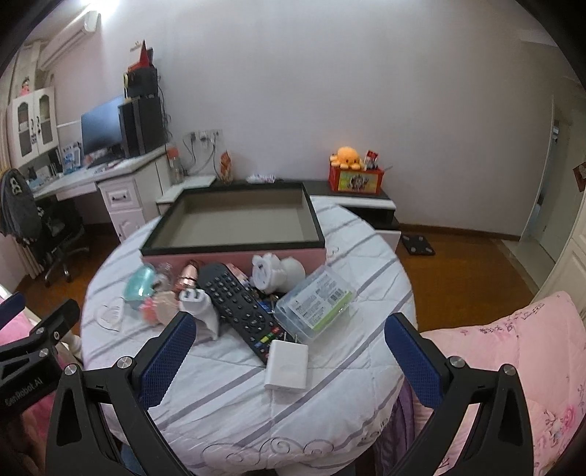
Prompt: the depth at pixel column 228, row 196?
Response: 50.3 centimetres

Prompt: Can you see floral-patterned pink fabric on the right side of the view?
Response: Yes, there is pink floral fabric on the right.

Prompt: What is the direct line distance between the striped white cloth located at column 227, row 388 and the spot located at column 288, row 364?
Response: 7.0 centimetres

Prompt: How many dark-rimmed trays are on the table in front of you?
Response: There is one dark-rimmed tray on the table.

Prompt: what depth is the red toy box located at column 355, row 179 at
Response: 132.2 centimetres

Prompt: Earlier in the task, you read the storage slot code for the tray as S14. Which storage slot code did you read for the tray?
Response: The storage slot code for the tray was S14.

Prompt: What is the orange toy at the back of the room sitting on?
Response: A red box

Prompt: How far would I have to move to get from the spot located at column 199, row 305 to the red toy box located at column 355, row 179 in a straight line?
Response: 130.5 centimetres

